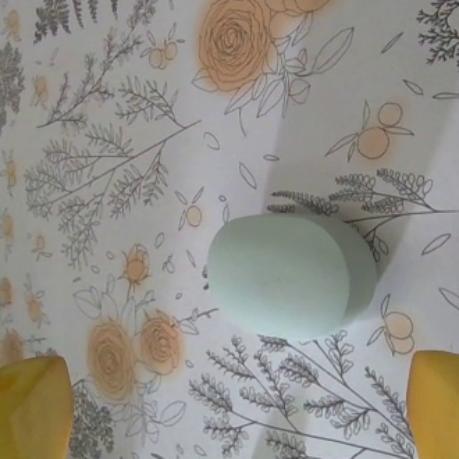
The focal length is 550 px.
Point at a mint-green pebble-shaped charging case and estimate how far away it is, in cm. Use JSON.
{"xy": [292, 276], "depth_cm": 17.2}
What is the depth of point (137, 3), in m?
0.27
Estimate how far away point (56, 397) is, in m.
0.09
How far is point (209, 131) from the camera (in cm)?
23.3
